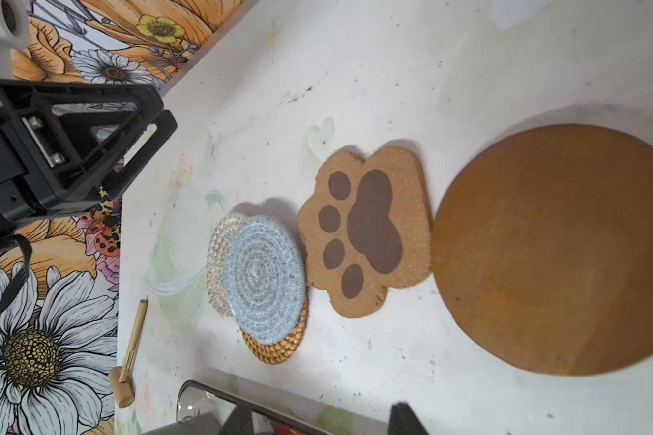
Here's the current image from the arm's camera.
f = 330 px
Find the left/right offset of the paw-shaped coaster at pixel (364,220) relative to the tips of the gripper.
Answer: 0.034 m right
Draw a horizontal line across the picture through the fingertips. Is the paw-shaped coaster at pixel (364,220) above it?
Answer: Yes
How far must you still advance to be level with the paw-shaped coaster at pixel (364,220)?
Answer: About 0.154 m
